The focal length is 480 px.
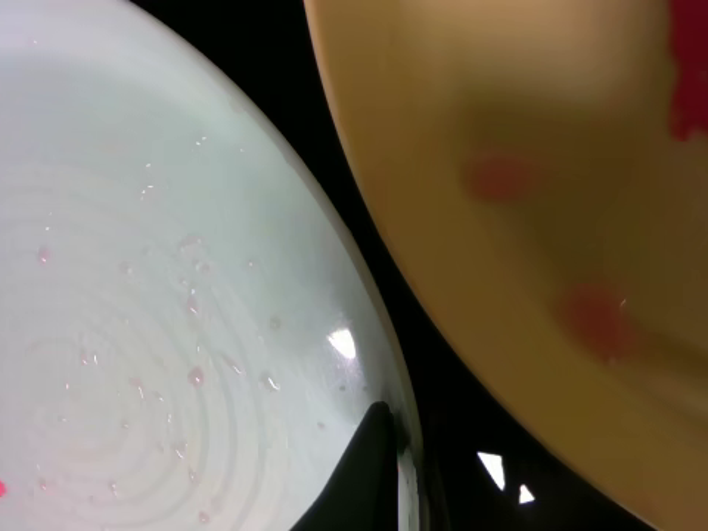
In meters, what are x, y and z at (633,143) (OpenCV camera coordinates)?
(0.043, -0.019, 0.070)

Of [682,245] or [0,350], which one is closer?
[682,245]

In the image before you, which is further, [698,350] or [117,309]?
[117,309]

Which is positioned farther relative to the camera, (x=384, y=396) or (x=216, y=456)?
(x=216, y=456)

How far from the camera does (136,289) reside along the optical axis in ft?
0.364

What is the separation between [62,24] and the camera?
0.098 meters

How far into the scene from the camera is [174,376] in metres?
0.113

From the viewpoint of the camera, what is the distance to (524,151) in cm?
7.4

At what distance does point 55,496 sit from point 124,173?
0.303 ft

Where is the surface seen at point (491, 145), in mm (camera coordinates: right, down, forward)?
(22, -19, 74)

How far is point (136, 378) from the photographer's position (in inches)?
4.62

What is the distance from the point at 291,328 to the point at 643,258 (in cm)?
6.7

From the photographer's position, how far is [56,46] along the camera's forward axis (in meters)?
0.101

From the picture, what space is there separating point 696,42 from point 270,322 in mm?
88

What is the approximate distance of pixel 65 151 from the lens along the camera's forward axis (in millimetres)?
109

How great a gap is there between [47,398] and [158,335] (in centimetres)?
4.0

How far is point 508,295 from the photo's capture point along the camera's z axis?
7.7 centimetres

